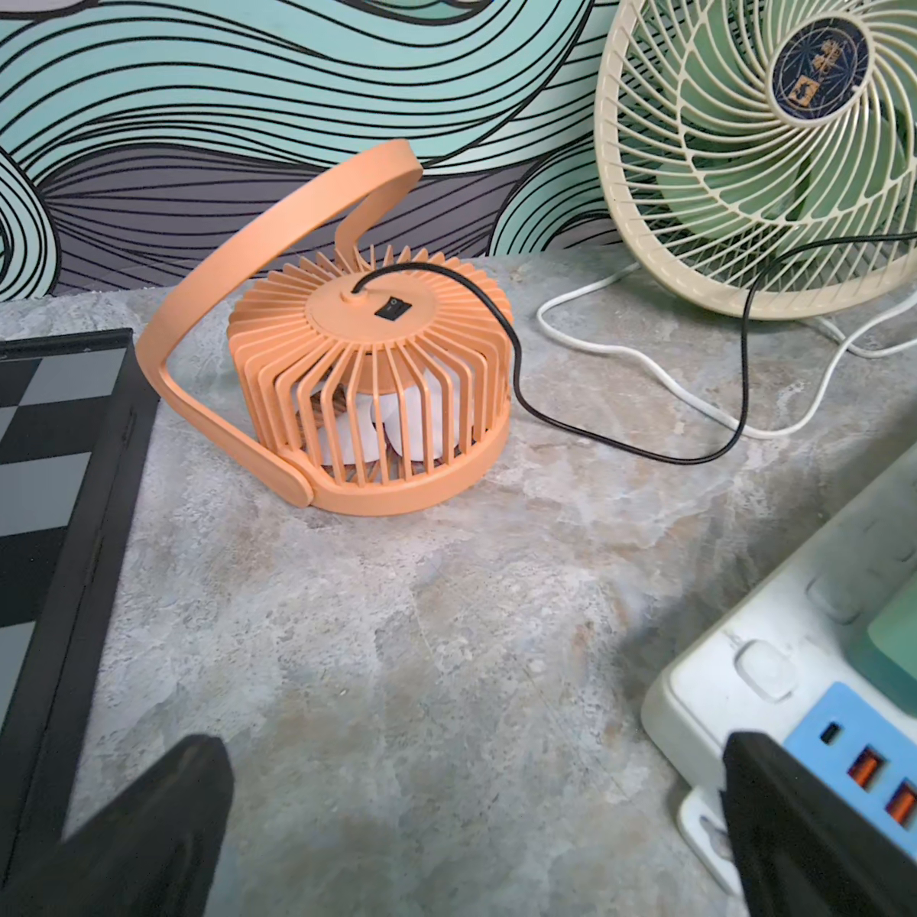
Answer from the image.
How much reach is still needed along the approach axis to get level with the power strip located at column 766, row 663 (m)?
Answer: 0.050
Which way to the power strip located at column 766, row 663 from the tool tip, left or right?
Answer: right
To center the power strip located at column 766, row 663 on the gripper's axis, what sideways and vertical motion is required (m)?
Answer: right by 0.087; down by 0.032
